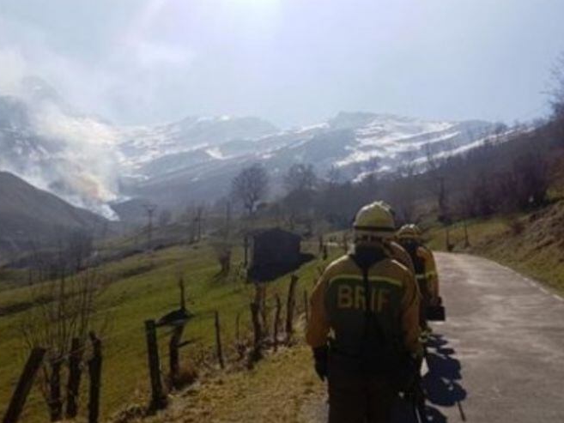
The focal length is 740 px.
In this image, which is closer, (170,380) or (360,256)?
(360,256)

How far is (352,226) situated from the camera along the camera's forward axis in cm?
760

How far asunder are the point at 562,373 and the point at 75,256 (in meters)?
25.1

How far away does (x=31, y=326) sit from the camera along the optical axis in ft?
94.2

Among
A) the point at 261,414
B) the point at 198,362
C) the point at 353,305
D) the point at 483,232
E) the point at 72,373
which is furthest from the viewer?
the point at 483,232

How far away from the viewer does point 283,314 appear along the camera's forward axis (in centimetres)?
3775

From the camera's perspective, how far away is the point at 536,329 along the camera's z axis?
1863 centimetres

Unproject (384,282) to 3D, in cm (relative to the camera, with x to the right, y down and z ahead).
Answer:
(94, 66, 687)

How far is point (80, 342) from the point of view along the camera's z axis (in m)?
19.4

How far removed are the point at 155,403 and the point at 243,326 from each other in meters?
27.6

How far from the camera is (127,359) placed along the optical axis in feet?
141

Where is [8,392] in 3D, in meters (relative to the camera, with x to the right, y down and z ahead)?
(-16.33, 10.81, 43.05)

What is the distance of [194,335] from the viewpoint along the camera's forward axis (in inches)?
1770

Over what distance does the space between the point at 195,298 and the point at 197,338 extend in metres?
30.2

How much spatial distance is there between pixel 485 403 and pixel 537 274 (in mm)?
26767

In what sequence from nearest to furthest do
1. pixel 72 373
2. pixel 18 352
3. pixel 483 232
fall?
pixel 72 373 < pixel 18 352 < pixel 483 232

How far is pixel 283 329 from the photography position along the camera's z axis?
1074 inches

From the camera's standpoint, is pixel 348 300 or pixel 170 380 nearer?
pixel 348 300

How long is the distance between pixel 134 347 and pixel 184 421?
37.2 metres

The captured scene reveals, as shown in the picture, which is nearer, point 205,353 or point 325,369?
point 325,369

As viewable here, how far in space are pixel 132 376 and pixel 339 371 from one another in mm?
30709

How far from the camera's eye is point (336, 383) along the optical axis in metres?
6.85

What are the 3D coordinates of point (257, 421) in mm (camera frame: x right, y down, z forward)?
(-376, 3149, 10986)
